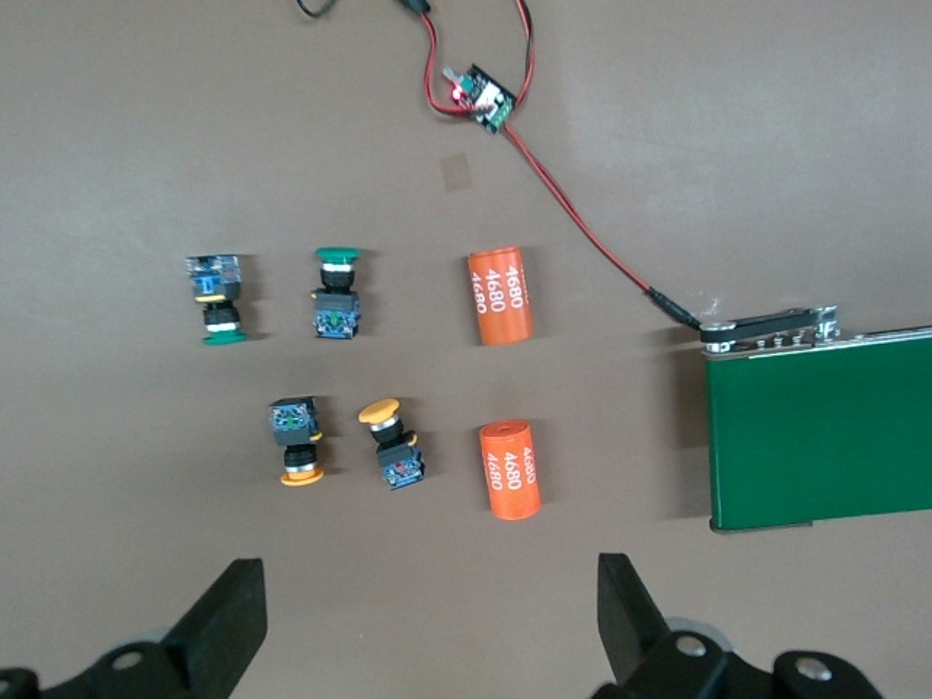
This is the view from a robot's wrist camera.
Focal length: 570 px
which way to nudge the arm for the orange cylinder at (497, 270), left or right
right
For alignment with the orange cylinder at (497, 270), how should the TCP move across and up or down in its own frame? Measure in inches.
1.3 to the right, then 4.2 up
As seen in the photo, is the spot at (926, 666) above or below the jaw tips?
below
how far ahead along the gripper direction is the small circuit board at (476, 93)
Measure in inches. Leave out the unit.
12.9
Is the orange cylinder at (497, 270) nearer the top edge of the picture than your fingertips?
yes
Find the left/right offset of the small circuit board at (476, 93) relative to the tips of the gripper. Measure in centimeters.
1.5 to the right
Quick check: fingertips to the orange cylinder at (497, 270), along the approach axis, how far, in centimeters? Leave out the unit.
31.6
